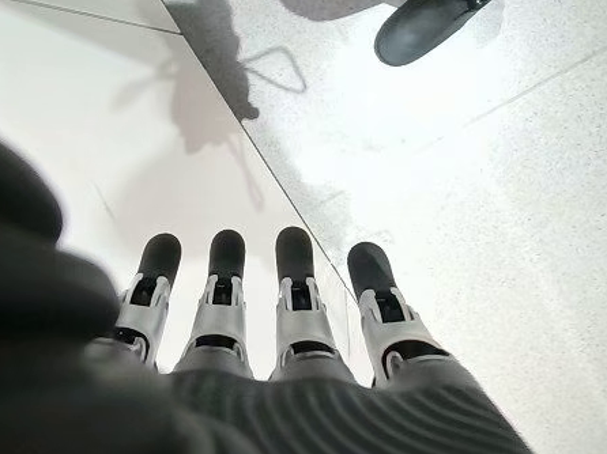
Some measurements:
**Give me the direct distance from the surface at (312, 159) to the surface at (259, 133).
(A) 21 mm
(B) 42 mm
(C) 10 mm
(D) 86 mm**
D

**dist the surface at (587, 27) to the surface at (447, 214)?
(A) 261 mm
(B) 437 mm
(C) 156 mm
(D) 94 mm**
A

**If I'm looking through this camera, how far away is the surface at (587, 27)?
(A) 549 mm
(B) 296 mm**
A

